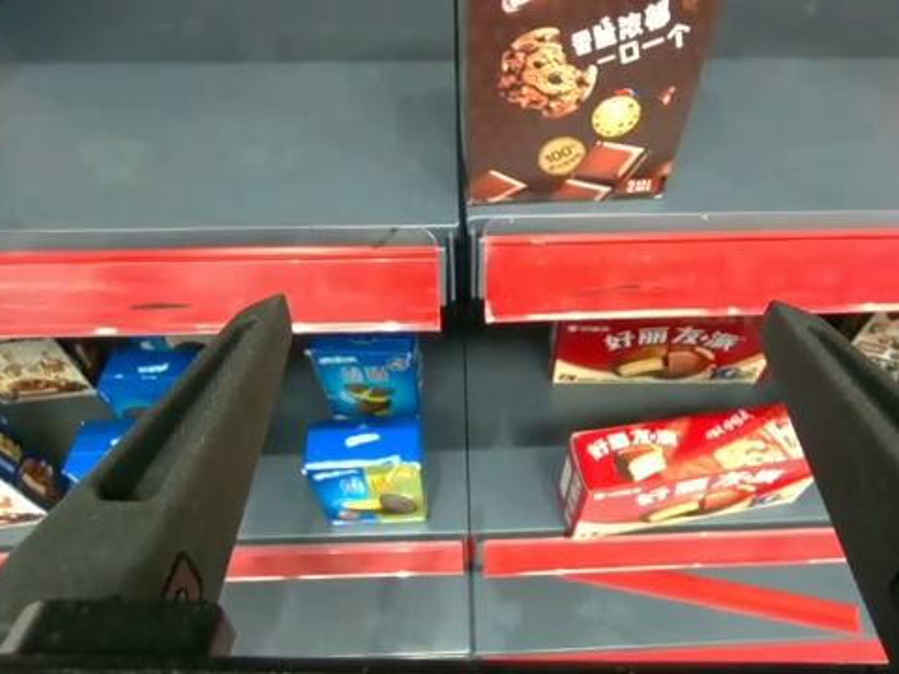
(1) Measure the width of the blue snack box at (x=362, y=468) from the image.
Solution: ~0.095m.
